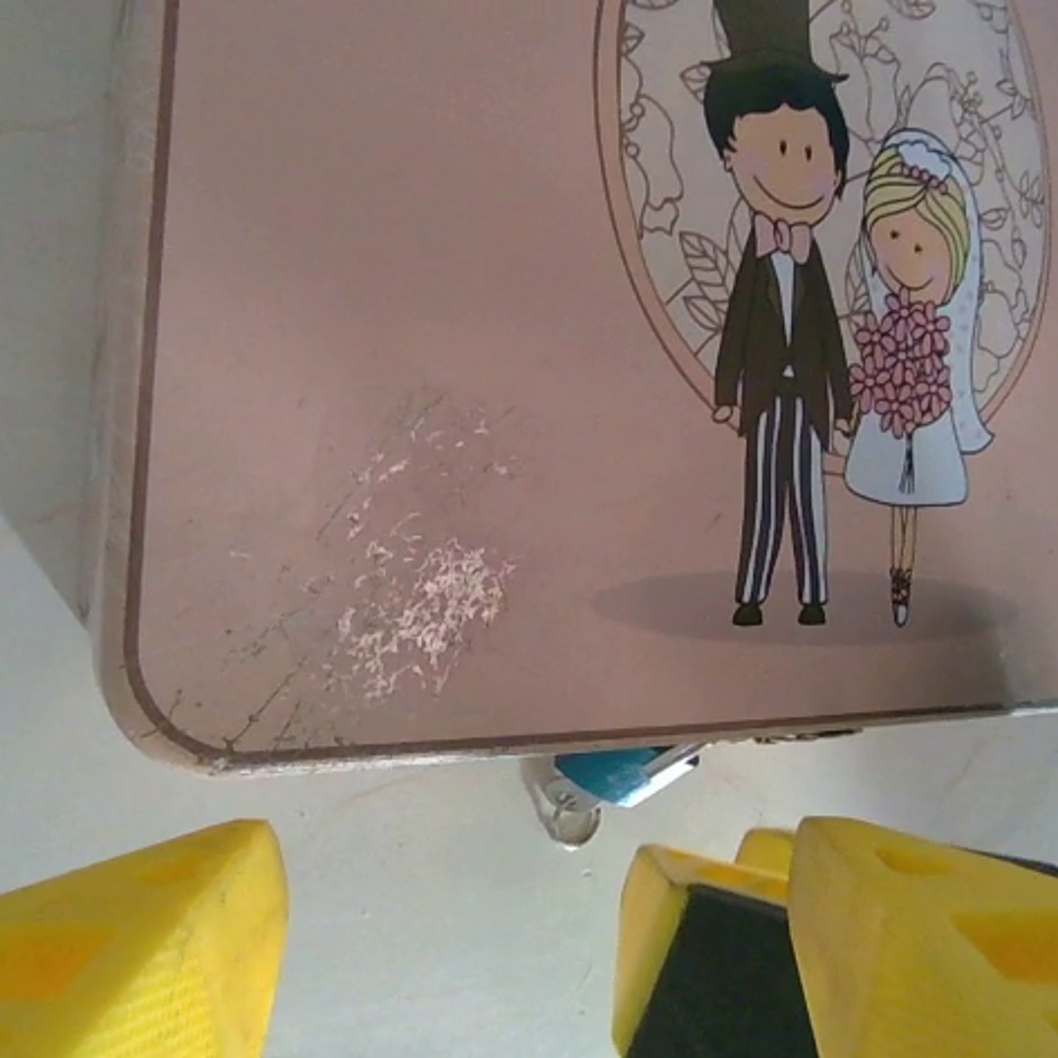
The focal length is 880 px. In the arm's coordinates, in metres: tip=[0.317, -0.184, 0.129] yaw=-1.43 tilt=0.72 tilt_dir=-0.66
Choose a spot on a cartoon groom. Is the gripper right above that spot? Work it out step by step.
Cartoon groom: at (772, 101)
Where the gripper would land: (428, 806)
Offset right in the picture: about 0.061 m
Offset up in the picture: about 0.108 m
Picture right, in the arm's axes = (cos(yaw), sin(yaw)) = (cos(-1.43), sin(-1.43)) = (0.140, -0.990)
Picture up, in the arm's axes = (-sin(yaw), cos(yaw)) = (0.990, 0.140)
Move = offset right * picture right + offset up * picture up = 0.061 * (0.140, -0.990) + 0.108 * (0.990, 0.140) = (0.115, -0.045) m
Target = tip + move = (0.317, -0.184) + (0.115, -0.045) = (0.432, -0.229) m
Length of the move = sqrt(0.115^2 + (-0.045)^2) = 0.123 m
Lined up (within 0.02 m)? 0.123 >= 0.02, so no
